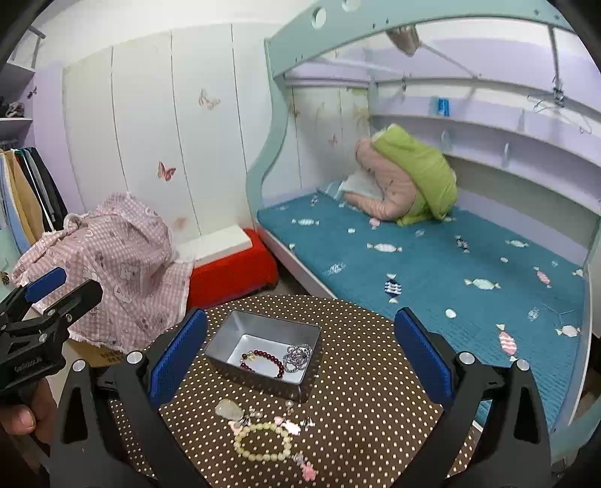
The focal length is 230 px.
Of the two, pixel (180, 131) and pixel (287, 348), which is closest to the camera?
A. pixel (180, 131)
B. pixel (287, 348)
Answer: B. pixel (287, 348)
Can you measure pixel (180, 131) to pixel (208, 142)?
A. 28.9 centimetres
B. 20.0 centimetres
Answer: B. 20.0 centimetres
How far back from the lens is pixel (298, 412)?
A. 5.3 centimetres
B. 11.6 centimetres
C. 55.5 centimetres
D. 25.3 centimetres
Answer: D. 25.3 centimetres
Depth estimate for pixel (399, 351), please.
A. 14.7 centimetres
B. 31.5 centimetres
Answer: B. 31.5 centimetres
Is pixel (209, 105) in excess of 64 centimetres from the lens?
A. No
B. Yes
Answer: B. Yes
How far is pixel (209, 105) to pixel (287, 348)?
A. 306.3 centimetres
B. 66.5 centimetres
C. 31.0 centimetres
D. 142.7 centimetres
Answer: D. 142.7 centimetres
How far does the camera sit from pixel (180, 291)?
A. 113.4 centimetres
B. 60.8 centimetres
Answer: A. 113.4 centimetres
